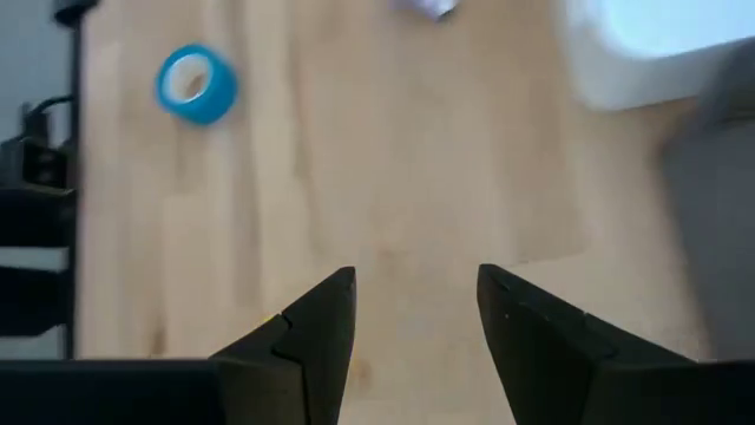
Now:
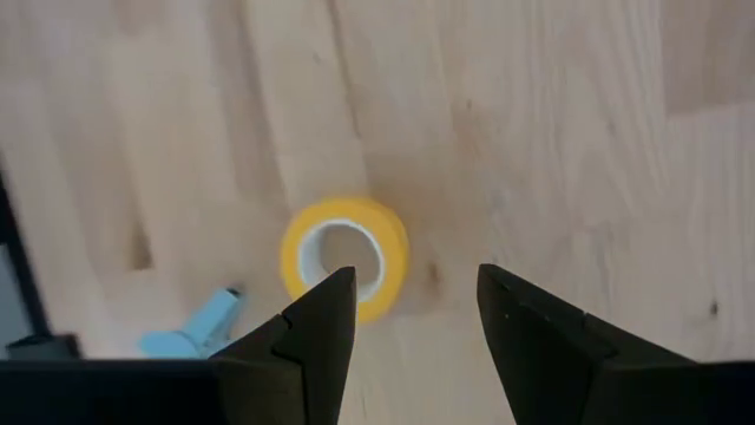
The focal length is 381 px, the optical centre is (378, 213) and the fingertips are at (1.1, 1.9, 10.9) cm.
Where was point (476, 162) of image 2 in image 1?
[395, 286]
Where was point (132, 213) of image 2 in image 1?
[157, 311]
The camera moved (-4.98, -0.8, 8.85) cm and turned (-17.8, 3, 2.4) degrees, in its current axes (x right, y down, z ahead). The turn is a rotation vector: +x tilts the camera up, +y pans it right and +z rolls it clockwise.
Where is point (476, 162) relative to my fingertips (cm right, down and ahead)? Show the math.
Match in image 1: (395, 286)
Lens distortion: small
With the camera's turn undone = (395, 286) rotated by (17.8, -3, -2.4) degrees = (375, 166)
Parallax in x = 375 - 476 = -101 px
Pixels from centre = 375 - 378 = -3 px
Depth = (focal length · move right - pixels from centre · move ahead) / parallax = (381 · (-4.98) - (-3) · 8.85) / (-101) = (-1897.38 - (-26.55)) / (-101) = -1870.83 / (-101) = 18.5 cm
Right of the camera = (x - centre x) · depth / focal length = (476 - 378) · 18.5 / 381 = 4.8 cm
Down from the camera = (y - centre y) · depth / focal length = (162 - 213) · 18.5 / 381 = -2.5 cm
From the fingertips = (right, down, depth) - fingertips = (4.8, -2.5, 18.5) - (1.1, 1.9, 10.9) = (3.7, -4.4, 7.6) cm
Between the fingers? no
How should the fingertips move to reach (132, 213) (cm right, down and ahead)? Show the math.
Match in image 1: (157, 311)
Lens distortion: small, but the point shifts too little to triangulate reliably
Depth ≈ 22.9 cm
Right of the camera = (x - centre x) · depth / focal length = (132 - 378) · 22.9 / 381 = -14.8 cm
Down from the camera = (y - centre y) · depth / focal length = (213 - 213) · 22.9 / 381 = 0.0 cm
From the fingertips = (right, down, depth) - fingertips = (-14.8, 0.0, 22.9) - (1.1, 1.9, 10.9) = (-15.9, -1.9, 12.0) cm
Between the fingers? no
